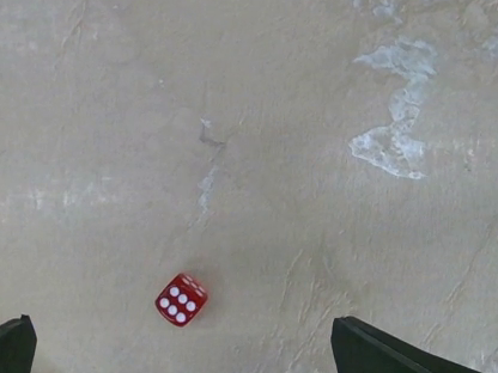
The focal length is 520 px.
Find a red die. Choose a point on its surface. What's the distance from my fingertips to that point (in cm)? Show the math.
Where the fingertips would meet: pixel (182, 327), depth ≈ 14.6 cm
Red die: pixel (180, 303), depth ≈ 22.6 cm
Ahead = object depth - fingertip depth = 22.6 - 14.6 = 8.0 cm
Right of the fingertips ≈ -0.2 cm
Down from the fingertips ≈ 0.9 cm
Total distance = sqrt(ahead^2 + right^2 + down^2) = sqrt(8.0^2 + (-0.2)^2 + 0.9^2) = 8.1 cm
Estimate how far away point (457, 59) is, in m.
0.217
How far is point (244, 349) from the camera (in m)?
0.239
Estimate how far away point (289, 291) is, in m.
0.234
